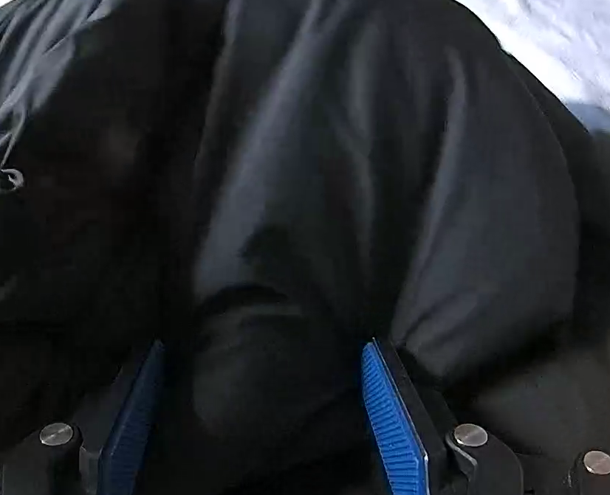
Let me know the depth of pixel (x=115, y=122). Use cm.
around 11.5 cm
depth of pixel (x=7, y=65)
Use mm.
around 153 mm
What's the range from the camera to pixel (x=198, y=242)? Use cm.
around 11.6 cm
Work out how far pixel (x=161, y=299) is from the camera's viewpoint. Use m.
around 0.115 m
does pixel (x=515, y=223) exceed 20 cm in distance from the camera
no
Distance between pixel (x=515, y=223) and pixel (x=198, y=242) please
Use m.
around 0.085 m
